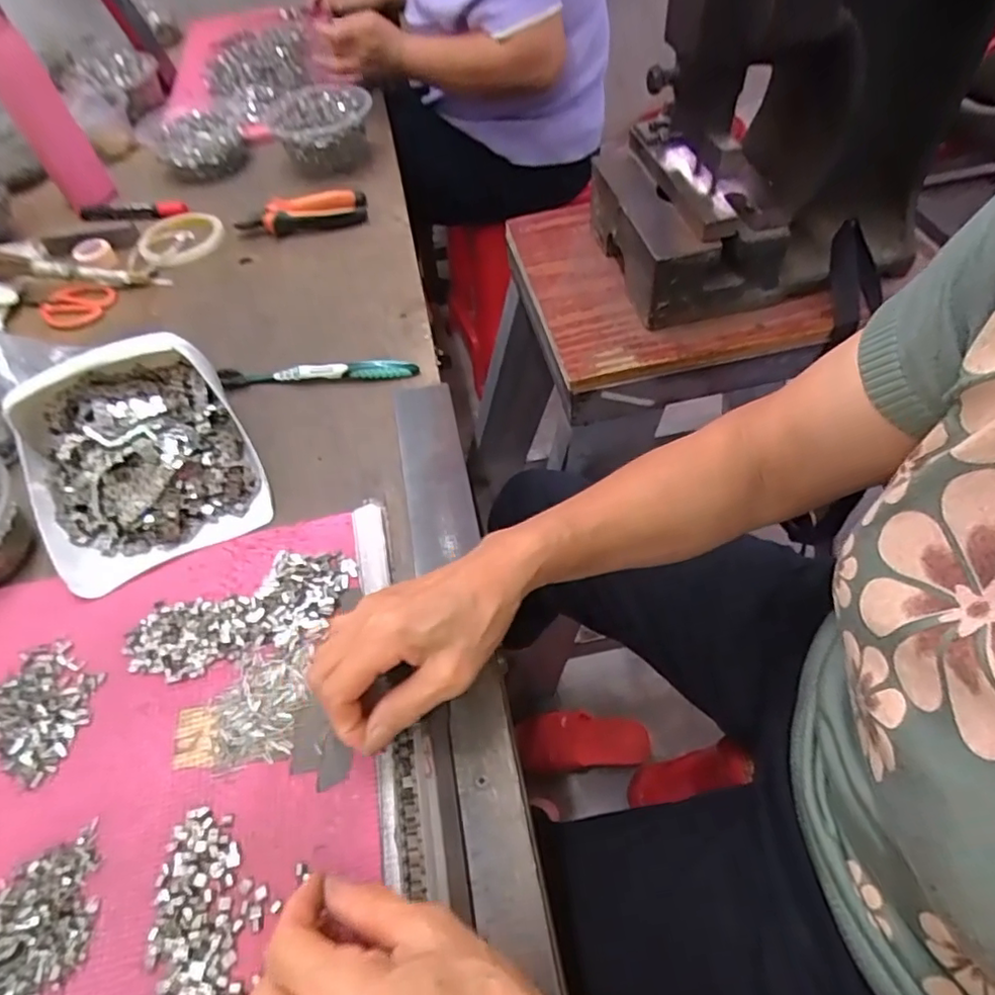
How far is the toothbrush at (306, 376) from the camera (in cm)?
55.4
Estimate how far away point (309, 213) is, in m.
0.703
